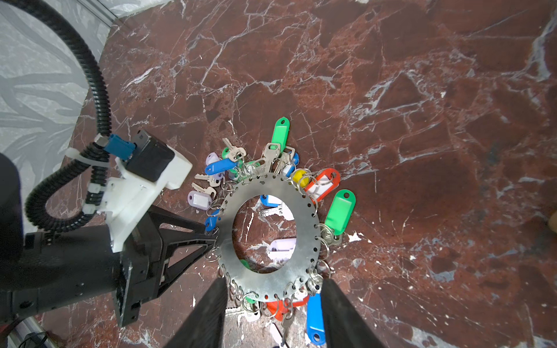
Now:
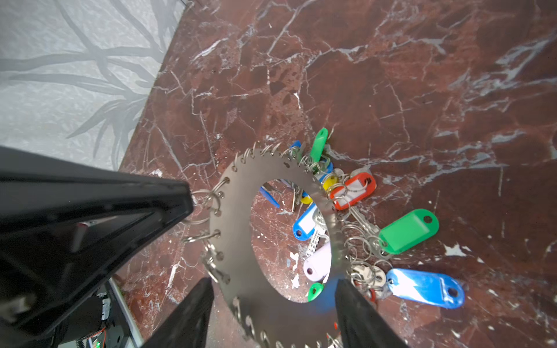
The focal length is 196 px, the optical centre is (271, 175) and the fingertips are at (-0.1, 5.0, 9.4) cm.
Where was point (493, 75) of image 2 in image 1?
[364, 105]
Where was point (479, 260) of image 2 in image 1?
[369, 241]
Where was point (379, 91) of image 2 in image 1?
[294, 118]
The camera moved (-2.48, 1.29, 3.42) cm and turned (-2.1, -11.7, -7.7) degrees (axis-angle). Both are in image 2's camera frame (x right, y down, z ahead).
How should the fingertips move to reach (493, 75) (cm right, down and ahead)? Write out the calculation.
Same point in image 1: (364, 105)
Lens distortion: small
Corrected for the turn = (364, 105) rotated by (2.1, 11.7, 7.7) degrees = (432, 105)
Shift in x = 432 - 493 = -61 px
Pixels from centre = 432 - 271 = 161 px
Depth = (focal length * move right - pixels from centre * move ahead) / shift = (196 * (-2.48) - 161 * 3.42) / (-61) = (-486.08 - 550.62) / (-61) = -1036.7 / (-61) = 17.0 cm
Right of the camera ~ 19.3 cm
Down from the camera ~ -8.1 cm
Offset = (right, down, depth) - fingertips = (19.3, -8.1, 17.0) - (-0.1, 5.0, 9.4) = (19.4, -13.1, 7.6) cm
Would the fingertips close on that exact spot? no
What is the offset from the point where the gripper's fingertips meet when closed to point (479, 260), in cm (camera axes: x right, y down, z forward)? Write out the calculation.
Same point in image 1: (369, 241)
Lens distortion: small
Corrected for the turn = (369, 241) rotated by (2.1, 11.7, 7.7) degrees = (412, 258)
Shift in x = 412 - 479 = -67 px
Pixels from centre = 412 - 271 = 141 px
Depth = (focal length * move right - pixels from centre * move ahead) / shift = (196 * (-2.48) - 141 * 3.42) / (-67) = (-486.08 - 482.22) / (-67) = -968.3 / (-67) = 14.5 cm
Right of the camera ~ 15.5 cm
Down from the camera ~ 5.8 cm
Offset = (right, down, depth) - fingertips = (15.5, 5.8, 14.5) - (-0.1, 5.0, 9.4) = (15.6, 0.8, 5.1) cm
Would the fingertips close on that exact spot? no
